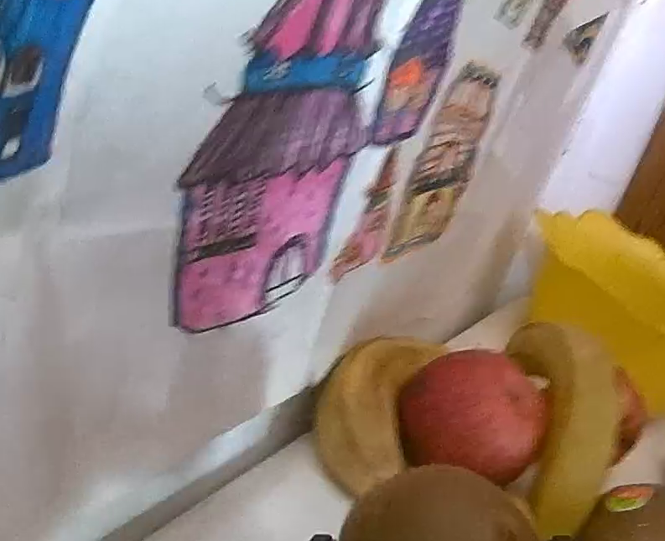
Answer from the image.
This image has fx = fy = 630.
- How far away does point (x=72, y=291) sit from the point where this was shot?
A. 40 millimetres
B. 128 millimetres
C. 227 millimetres
D. 72 millimetres
- B. 128 millimetres
- How far away does point (x=57, y=96) sit from the point where this was shot?
A. 153 millimetres
B. 50 millimetres
C. 73 millimetres
D. 106 millimetres
- D. 106 millimetres
- How far away does point (x=441, y=187) sit from the point where this was shot?
A. 1158 millimetres
B. 597 millimetres
C. 307 millimetres
D. 2249 millimetres
- C. 307 millimetres
- How far away does point (x=236, y=373) sit from the point where this was shot?
A. 582 millimetres
B. 197 millimetres
C. 339 millimetres
- B. 197 millimetres
- How far away does point (x=616, y=2) sit from the point where this was shot?
A. 984 millimetres
B. 435 millimetres
C. 654 millimetres
- B. 435 millimetres
- How far away does point (x=42, y=186) sit from the point where this was shot?
A. 111 millimetres
B. 228 millimetres
- A. 111 millimetres
- depth of point (x=397, y=397)
A. 275 millimetres
B. 573 millimetres
- A. 275 millimetres
